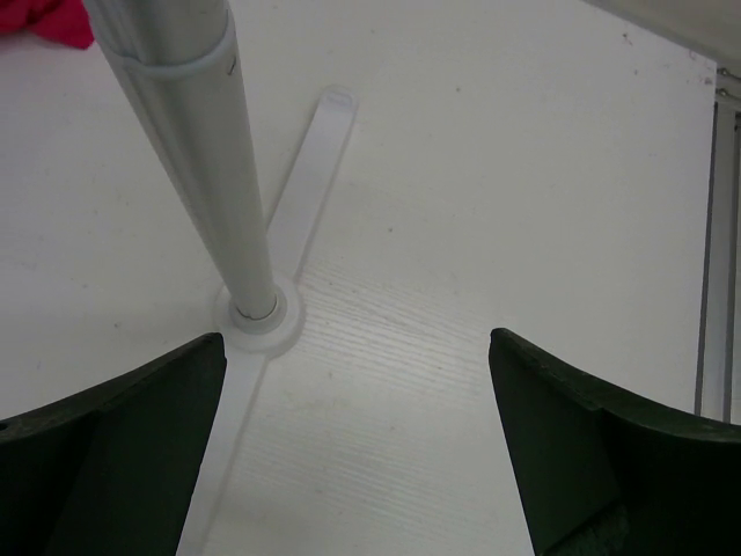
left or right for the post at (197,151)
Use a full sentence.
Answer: In this image, the post at (197,151) sits on the gripper's left.
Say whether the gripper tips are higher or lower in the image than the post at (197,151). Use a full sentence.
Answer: In the image, the gripper tips appear lower than the post at (197,151).
